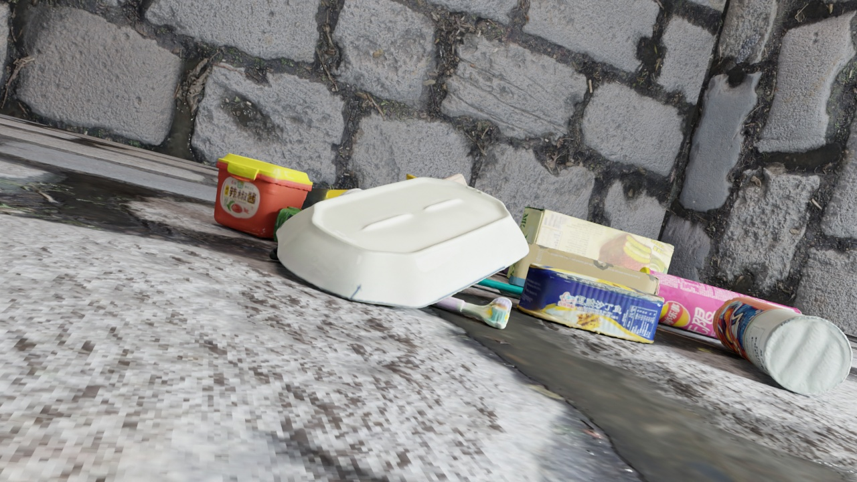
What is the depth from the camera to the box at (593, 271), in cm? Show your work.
Edges: (509, 269), (657, 278)
Actual span across the view ≈ 18.3 cm
Apparent span = √((657 − 509)² + (278 − 269)²) = 148 px
Focal length ≈ 610 px
Distance from the camera = focal length × actual span / apparent span = 610 × 18.3 / 148 = 75.4 cm
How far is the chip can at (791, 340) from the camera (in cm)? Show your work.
Edges: (713, 325), (850, 368)
Actual span across the view ≈ 15.2 cm
Apparent span = √((850 − 713)² + (368 − 325)²) = 144 px
Distance from the camera = focal length × actual span / apparent span = 610 × 15.2 / 144 = 64.4 cm
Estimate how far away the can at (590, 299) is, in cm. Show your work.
Edges: (523, 287), (658, 322)
Actual span across the view ≈ 14.3 cm
Apparent span = √((658 − 523)² + (322 − 287)²) = 139 px
Distance from the camera = focal length × actual span / apparent span = 610 × 14.3 / 139 = 62.8 cm
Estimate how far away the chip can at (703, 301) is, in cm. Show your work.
Edges: (651, 271), (744, 296)
Actual span across the view ≈ 13.2 cm
Apparent span = √((744 − 651)² + (296 − 271)²) = 96 px
Distance from the camera = focal length × actual span / apparent span = 610 × 13.2 / 96 = 83.9 cm
